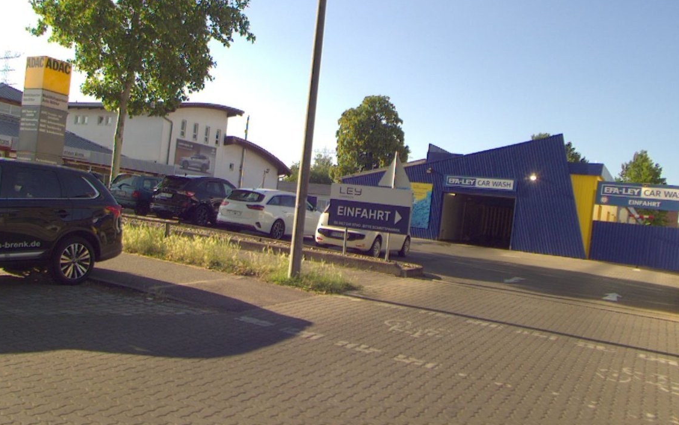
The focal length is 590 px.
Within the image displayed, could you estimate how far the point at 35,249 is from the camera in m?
7.68

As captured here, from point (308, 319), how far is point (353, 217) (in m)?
6.80

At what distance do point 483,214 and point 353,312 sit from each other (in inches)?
1080

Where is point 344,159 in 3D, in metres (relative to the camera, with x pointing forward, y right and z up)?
(72.20, 0.47, 6.10)

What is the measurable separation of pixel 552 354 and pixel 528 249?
22187mm

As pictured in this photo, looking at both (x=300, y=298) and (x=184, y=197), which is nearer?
(x=300, y=298)

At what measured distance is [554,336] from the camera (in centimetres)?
824

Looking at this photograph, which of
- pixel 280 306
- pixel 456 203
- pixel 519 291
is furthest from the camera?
pixel 456 203

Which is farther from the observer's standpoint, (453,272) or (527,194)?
(527,194)

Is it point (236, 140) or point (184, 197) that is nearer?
point (184, 197)

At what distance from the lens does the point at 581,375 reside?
636cm

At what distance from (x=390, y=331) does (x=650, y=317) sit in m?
6.29

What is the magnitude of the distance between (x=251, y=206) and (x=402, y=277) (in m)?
5.72

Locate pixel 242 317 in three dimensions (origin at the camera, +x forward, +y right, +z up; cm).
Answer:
(742, -123, -128)

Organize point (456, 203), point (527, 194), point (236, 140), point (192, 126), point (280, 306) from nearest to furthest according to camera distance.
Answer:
point (280, 306) < point (527, 194) < point (456, 203) < point (192, 126) < point (236, 140)

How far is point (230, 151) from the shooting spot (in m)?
54.2

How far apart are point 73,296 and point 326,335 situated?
351 centimetres

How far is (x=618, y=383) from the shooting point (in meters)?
6.16

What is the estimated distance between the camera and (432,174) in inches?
1209

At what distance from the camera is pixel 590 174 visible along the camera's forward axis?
27409mm

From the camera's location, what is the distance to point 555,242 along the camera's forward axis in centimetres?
2784

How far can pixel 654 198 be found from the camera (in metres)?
26.3

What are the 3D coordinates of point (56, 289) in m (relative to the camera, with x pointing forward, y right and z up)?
(7.91, -3.91, -1.02)
